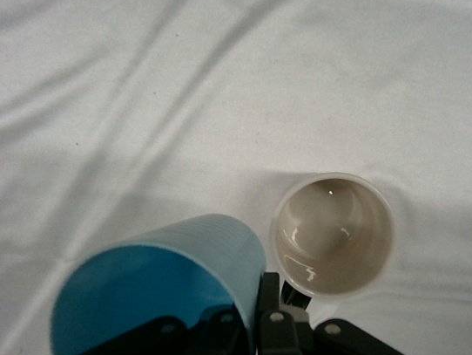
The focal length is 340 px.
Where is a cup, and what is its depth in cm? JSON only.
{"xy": [185, 268], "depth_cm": 19.7}
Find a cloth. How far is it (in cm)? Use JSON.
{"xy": [172, 92], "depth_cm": 32.4}
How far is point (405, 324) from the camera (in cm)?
33.6
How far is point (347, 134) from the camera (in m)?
0.33
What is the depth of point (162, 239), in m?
0.12
